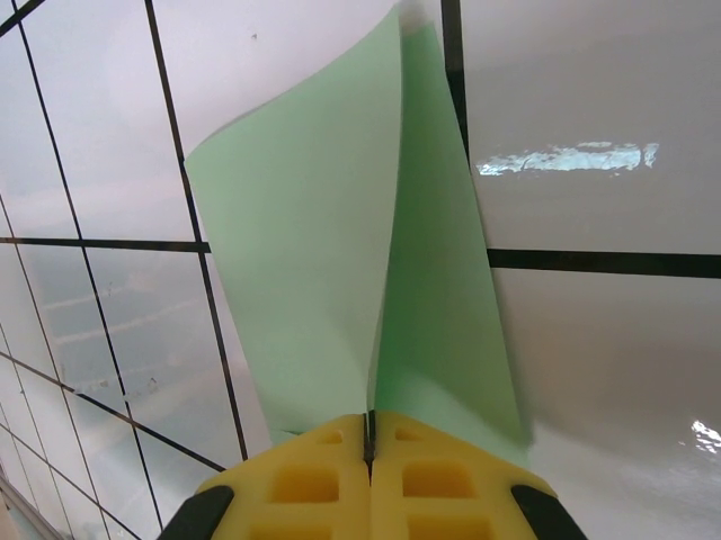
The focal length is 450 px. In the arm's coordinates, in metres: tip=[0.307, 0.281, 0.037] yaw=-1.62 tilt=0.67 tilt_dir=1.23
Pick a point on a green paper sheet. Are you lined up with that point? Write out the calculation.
Green paper sheet: pixel (294, 182)
Spot straight below the gripper: (425, 391)
Gap right in the image ≈ -0.043 m
Gap up in the image ≈ 0.050 m
Image right, in the arm's axes = (cos(yaw), sin(yaw)) = (cos(-1.62), sin(-1.62)) = (-0.049, -0.999)
Image up, in the arm's axes = (-sin(yaw), cos(yaw)) = (0.999, -0.049)
Move = gap right · image right + gap up · image up = -0.043 · (-0.049, -0.999) + 0.050 · (0.999, -0.049) = (0.052, 0.041) m
Target = tip + move = (0.307, 0.281) + (0.052, 0.041) = (0.359, 0.322) m
Length of the move = √(0.052² + 0.041²) = 0.066 m
Lined up (within 0.02 m)? 0.066 ≥ 0.02, so no
